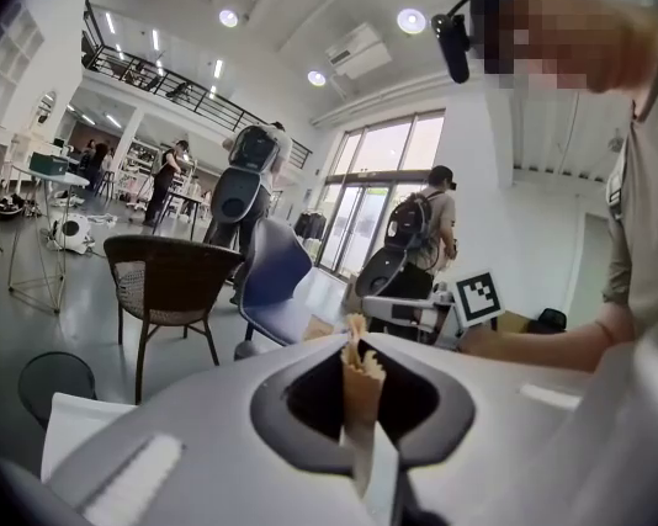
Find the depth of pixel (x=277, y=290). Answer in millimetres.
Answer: 921 millimetres.
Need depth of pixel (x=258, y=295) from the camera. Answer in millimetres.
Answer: 798 millimetres.
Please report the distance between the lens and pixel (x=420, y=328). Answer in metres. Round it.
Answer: 0.23 metres.
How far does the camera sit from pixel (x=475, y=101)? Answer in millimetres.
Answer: 2053 millimetres.
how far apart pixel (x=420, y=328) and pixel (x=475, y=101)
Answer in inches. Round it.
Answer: 171 inches.
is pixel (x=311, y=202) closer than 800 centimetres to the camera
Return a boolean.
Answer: True
